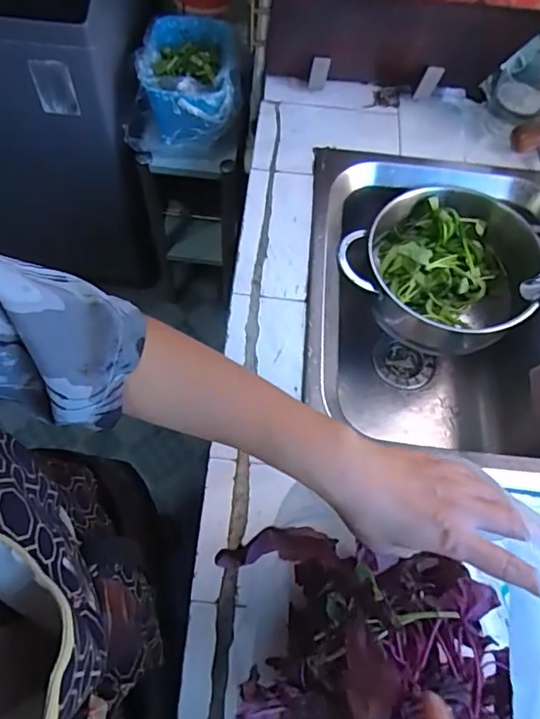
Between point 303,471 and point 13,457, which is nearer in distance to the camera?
point 13,457

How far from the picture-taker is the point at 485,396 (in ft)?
2.929

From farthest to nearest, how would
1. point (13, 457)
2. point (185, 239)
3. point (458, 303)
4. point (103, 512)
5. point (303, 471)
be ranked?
point (185, 239) → point (458, 303) → point (103, 512) → point (303, 471) → point (13, 457)

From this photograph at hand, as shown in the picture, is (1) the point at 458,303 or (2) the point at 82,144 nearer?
(1) the point at 458,303

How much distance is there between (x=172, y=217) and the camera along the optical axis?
1.275 meters

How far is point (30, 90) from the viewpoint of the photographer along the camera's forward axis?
2.745 feet

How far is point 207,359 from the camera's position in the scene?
0.370m

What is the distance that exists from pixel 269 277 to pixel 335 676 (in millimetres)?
463

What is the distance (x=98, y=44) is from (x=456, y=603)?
896 mm

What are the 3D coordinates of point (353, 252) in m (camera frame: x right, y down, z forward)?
(0.124, -0.164, 0.800)

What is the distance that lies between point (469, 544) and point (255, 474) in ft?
0.994

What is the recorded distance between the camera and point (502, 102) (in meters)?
0.794

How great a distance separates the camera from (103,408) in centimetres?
34.1

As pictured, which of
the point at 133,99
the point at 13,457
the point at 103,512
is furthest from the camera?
the point at 133,99

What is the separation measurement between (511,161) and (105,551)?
80.5 centimetres

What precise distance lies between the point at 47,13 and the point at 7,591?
809 mm

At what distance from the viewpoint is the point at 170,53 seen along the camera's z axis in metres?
0.930

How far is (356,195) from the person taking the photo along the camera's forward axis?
813mm

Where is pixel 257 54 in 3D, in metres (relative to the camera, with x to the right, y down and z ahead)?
(-0.020, -0.486, 0.807)

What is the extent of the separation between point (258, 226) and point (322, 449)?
46.8cm

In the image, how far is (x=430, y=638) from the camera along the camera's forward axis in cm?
48.8

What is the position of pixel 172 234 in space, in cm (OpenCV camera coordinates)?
(-24.2, -31.1, 126.9)

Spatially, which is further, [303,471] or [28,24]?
[28,24]
